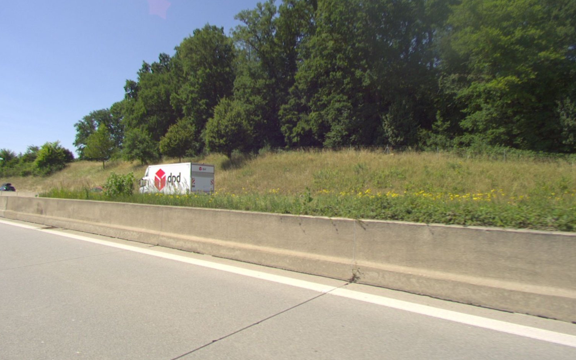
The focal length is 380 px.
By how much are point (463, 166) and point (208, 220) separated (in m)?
28.7

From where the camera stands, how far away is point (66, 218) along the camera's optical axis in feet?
39.3

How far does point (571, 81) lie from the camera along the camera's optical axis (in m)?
40.2

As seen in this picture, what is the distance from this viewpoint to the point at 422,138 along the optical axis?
4642cm

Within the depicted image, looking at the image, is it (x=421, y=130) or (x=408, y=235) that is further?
(x=421, y=130)

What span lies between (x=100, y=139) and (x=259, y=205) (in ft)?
252

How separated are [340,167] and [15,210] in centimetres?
2866

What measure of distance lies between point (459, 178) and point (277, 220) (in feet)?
86.6

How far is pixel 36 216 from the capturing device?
1344 centimetres

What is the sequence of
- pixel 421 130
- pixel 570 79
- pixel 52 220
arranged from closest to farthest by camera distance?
pixel 52 220
pixel 570 79
pixel 421 130

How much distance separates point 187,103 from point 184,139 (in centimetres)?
1530

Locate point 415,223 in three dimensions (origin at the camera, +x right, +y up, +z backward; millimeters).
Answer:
(1700, -562, -5239)

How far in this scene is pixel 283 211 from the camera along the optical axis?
679 centimetres

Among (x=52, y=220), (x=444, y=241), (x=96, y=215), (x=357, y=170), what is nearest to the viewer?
(x=444, y=241)

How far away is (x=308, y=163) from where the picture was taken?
42.6m

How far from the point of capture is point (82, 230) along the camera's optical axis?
1102cm

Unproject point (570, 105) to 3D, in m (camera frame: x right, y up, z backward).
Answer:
(26.57, 6.90, -38.02)

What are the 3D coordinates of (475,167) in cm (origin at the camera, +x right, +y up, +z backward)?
(1471, 98, -3121)

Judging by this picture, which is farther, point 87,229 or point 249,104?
point 249,104

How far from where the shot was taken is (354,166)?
3769 centimetres

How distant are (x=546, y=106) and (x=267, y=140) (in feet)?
123

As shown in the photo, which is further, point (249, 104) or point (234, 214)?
point (249, 104)

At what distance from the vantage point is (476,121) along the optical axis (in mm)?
42580
